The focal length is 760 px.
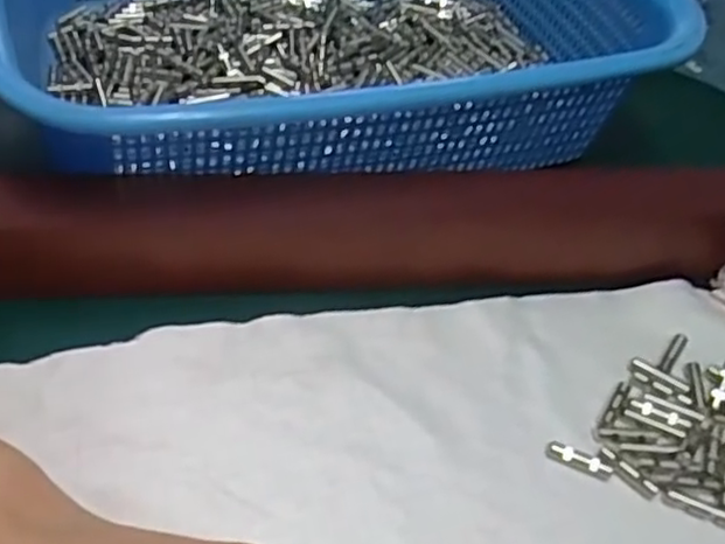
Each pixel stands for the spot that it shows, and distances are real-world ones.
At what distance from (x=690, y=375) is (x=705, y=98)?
0.197 metres

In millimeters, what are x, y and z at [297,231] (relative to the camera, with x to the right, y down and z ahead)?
(-24, -15, 272)

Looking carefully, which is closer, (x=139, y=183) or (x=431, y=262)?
(x=139, y=183)

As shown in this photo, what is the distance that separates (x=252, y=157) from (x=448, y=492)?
0.132m

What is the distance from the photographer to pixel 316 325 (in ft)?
0.916

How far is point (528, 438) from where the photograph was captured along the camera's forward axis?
264 millimetres

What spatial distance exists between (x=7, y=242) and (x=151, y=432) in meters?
0.079

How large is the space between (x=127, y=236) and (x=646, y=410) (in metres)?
0.187

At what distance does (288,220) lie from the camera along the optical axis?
0.269 m

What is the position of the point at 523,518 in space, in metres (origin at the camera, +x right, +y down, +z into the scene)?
(0.048, 0.075, 0.246)

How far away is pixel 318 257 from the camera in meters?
0.281

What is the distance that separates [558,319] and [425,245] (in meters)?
0.058

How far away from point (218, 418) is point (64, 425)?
0.050 metres

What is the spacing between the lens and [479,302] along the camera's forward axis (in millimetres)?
299

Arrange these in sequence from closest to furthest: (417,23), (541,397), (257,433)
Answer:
(257,433)
(541,397)
(417,23)

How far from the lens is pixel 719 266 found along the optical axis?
31.9cm

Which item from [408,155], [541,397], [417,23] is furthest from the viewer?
[417,23]

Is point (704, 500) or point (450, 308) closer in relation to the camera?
point (704, 500)

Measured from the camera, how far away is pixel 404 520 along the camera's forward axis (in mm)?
238

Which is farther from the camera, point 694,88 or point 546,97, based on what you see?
point 694,88

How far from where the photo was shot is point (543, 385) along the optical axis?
0.278 m

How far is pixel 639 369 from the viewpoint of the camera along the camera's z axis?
0.287 meters

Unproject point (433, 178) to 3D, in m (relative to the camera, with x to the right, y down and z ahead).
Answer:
(0.025, -0.035, 0.283)
